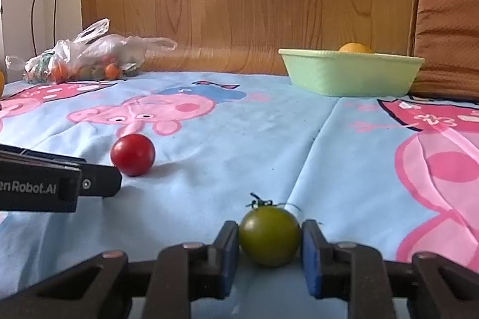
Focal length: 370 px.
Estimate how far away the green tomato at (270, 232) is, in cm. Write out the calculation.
Real span ≈ 2.5 cm
Endpoints: (258, 265), (281, 204)
Span in the image = √((281 - 258)² + (265 - 204)²) = 65 px
Depth = focal length · real span / span in the image = 370 · 2.5 / 65 = 14.2 cm
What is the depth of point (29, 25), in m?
0.779
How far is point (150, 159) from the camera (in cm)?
22.9
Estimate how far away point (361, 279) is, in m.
0.078
